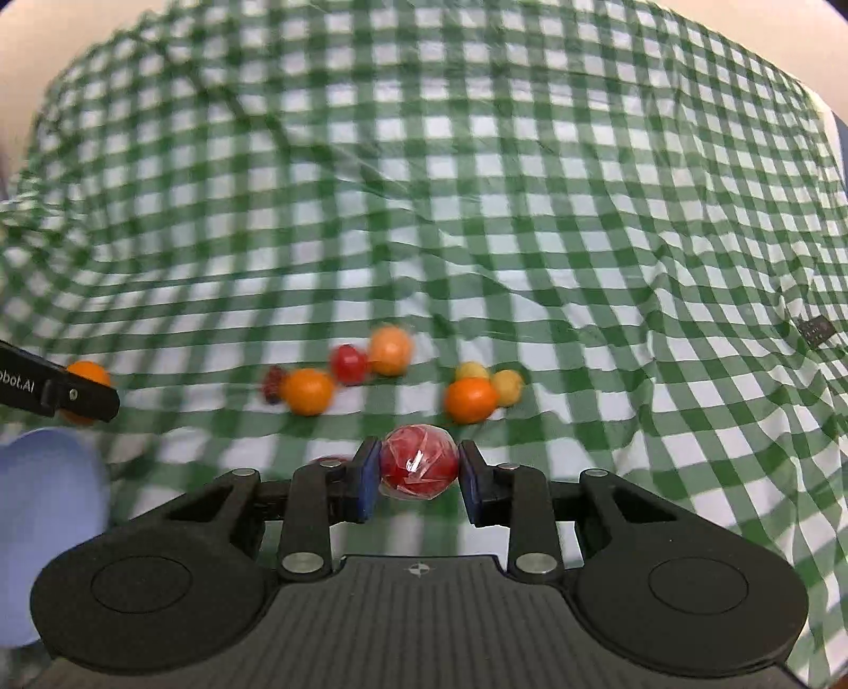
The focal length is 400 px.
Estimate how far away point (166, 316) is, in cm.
38.1
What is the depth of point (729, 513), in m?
0.20
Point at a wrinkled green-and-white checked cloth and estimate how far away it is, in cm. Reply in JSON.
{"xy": [599, 199], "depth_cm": 46.3}
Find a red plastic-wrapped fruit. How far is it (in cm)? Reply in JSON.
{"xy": [419, 460], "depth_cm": 13.0}
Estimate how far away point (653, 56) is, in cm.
41.3
